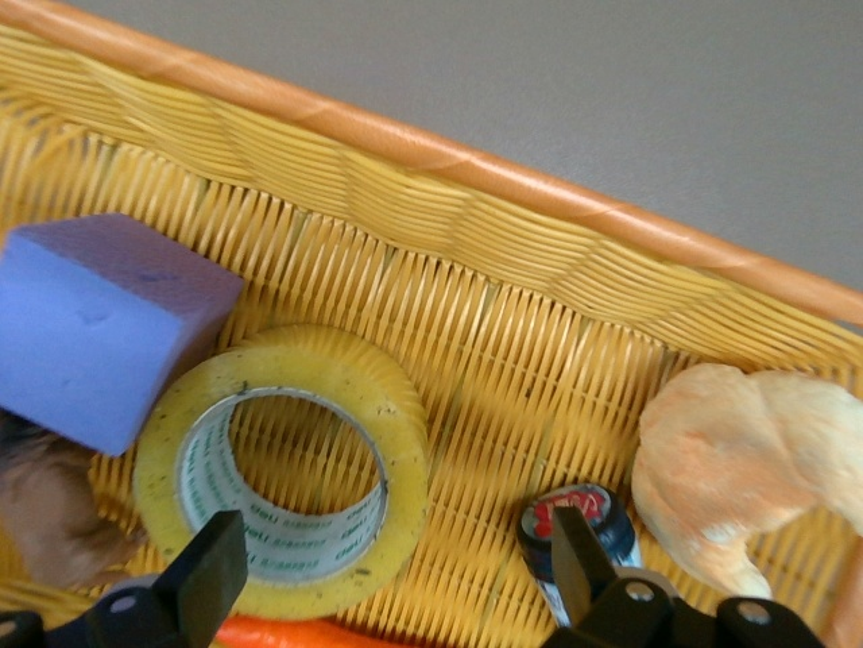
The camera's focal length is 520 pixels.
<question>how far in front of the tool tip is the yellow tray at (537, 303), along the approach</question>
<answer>2.8 inches</answer>
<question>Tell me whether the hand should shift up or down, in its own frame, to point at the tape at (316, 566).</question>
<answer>down</answer>
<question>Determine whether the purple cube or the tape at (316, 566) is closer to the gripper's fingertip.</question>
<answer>the tape</answer>
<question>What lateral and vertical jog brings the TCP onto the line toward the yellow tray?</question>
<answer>right: 2.2 inches / up: 2.4 inches</answer>
